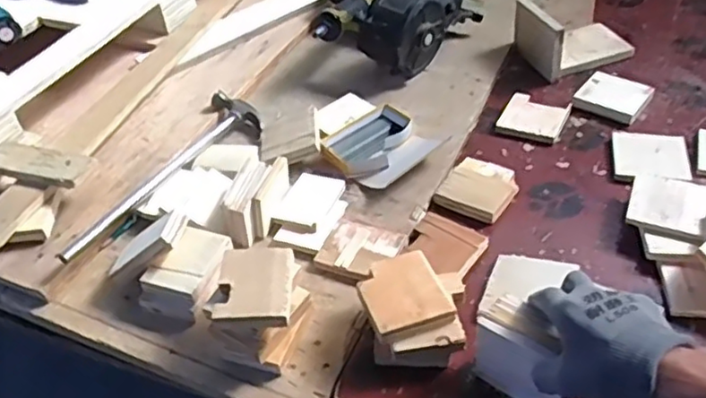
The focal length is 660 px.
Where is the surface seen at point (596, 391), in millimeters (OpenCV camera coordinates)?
(182, 144, 491)

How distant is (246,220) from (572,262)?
379 mm

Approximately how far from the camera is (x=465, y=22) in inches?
43.79

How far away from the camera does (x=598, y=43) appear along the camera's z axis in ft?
3.548

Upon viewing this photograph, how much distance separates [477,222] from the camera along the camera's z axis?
81.7cm

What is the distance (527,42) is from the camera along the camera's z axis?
1.045m

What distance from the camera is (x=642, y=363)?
0.470 metres

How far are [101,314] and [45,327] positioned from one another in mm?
71

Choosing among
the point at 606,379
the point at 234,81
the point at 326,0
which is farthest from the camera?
the point at 326,0

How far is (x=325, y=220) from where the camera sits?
818 mm

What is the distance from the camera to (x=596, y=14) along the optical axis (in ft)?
3.679

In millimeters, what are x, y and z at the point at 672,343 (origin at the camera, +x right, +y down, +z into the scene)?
(236, 107, 484)

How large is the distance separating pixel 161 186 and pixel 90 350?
0.730ft

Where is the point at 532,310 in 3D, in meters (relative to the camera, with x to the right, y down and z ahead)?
(0.163, 0.101, 0.596)

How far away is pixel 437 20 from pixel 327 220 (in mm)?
395

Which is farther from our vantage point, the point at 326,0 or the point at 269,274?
the point at 326,0

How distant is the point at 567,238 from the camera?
0.783 meters

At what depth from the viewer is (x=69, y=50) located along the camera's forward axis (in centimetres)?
97.2

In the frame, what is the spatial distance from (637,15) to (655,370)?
2.807 feet

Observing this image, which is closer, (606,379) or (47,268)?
(606,379)

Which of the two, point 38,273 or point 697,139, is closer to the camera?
point 38,273

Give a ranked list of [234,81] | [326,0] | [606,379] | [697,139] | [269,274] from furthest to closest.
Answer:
[326,0] → [234,81] → [697,139] → [269,274] → [606,379]

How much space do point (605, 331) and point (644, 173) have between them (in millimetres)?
370
